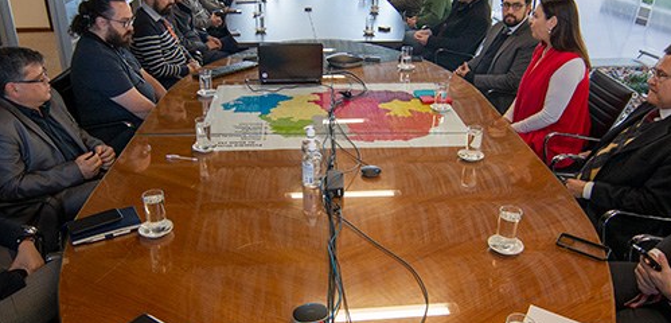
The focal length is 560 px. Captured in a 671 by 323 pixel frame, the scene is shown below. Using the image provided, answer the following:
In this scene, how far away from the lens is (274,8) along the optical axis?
18.5 feet

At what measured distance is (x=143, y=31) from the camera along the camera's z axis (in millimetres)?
3663

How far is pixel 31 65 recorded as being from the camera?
2.25 metres

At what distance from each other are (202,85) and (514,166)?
168 centimetres

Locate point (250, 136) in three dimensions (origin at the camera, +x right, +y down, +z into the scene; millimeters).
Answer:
(-366, -107, 2406)

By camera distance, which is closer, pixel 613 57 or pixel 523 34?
pixel 523 34

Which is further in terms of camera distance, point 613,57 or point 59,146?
point 613,57

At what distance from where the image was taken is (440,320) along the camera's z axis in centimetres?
133

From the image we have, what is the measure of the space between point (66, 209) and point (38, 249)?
0.31 meters

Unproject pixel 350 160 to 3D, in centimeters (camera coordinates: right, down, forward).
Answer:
(6, 0, 218)

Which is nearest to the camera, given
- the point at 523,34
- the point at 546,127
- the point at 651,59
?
the point at 546,127

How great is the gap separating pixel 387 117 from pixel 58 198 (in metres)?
1.50

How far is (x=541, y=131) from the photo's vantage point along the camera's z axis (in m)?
3.00

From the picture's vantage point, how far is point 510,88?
140 inches

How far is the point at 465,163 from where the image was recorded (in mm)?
2192

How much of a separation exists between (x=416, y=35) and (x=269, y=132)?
9.73 feet

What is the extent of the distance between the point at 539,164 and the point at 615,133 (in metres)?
0.66

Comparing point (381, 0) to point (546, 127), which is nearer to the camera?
point (546, 127)

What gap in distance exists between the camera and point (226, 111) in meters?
2.72

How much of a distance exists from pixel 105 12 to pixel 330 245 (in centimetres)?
207

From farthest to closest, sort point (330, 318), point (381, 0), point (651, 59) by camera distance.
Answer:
point (381, 0) > point (651, 59) > point (330, 318)

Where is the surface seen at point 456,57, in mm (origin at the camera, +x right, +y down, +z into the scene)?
(1039, -894, 4832)

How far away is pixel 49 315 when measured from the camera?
170 centimetres
